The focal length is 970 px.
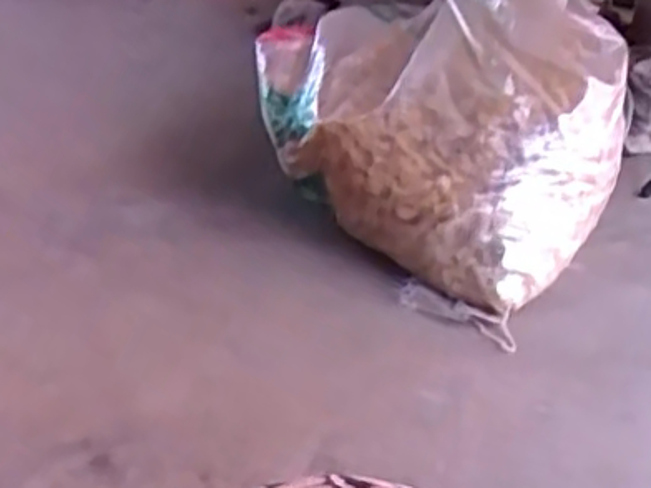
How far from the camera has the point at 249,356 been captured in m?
1.065

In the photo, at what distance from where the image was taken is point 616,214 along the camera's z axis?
1.310 meters

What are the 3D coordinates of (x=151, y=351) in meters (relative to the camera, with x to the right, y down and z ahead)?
(-0.180, 0.112, 1.030)

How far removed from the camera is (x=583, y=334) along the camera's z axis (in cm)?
108.0

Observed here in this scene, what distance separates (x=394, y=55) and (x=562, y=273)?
0.353 meters

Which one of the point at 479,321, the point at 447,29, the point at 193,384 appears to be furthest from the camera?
the point at 447,29

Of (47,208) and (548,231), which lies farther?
(47,208)

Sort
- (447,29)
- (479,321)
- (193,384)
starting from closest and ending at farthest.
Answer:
1. (193,384)
2. (479,321)
3. (447,29)

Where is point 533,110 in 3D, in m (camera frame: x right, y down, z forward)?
(0.254, -0.163, 1.176)

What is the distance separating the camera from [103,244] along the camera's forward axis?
1.274 meters

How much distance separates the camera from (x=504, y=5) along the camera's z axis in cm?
127.9

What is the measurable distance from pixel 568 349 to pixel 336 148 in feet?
1.209

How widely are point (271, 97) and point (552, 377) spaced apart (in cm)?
54.0

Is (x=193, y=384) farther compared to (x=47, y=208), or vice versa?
(x=47, y=208)

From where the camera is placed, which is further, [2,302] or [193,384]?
[2,302]

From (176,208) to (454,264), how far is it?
46.8 centimetres

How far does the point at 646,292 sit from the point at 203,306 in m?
0.553

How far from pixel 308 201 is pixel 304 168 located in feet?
0.341

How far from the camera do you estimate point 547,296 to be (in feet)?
3.732

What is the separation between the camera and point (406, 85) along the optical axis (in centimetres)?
122.4

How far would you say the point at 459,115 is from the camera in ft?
3.792

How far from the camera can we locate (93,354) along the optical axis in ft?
3.396

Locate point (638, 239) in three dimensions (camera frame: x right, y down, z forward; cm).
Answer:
(42.2, -0.6, 128.7)
